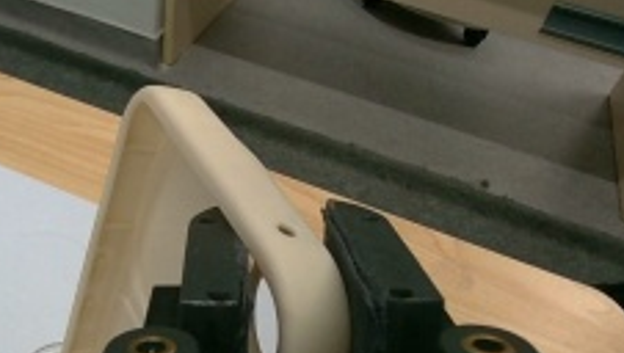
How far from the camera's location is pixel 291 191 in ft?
1.23

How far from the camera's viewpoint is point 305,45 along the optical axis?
174.5 cm

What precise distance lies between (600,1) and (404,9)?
90.0 centimetres

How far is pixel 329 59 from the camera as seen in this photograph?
1.72 m

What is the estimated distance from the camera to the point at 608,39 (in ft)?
3.98

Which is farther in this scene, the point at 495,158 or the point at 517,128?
the point at 517,128

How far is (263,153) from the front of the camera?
137.0 centimetres

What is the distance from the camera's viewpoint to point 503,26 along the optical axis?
4.105 feet

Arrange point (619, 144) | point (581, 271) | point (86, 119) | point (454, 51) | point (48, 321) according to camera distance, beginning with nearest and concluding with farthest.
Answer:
point (48, 321) < point (86, 119) < point (581, 271) < point (619, 144) < point (454, 51)

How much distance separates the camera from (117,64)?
1509mm

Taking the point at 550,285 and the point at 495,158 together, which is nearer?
the point at 550,285

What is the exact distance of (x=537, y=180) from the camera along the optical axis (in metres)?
1.50

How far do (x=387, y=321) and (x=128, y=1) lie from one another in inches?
59.48

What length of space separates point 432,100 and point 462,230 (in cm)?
46.5

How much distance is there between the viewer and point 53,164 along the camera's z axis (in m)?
0.35

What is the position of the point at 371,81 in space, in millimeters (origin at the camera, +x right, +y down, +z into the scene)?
(153, -254, 1672)

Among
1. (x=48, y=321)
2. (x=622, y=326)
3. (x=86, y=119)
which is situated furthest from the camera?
(x=86, y=119)

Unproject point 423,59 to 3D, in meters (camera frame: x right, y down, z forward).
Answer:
(0.314, -0.336, 1.816)

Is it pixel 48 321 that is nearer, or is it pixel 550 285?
pixel 48 321

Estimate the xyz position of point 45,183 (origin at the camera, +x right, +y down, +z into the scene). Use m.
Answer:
(-0.146, 0.003, 0.312)

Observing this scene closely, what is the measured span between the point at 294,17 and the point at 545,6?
32.48 inches

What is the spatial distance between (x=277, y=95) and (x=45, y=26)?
649mm

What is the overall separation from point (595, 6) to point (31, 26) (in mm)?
1322
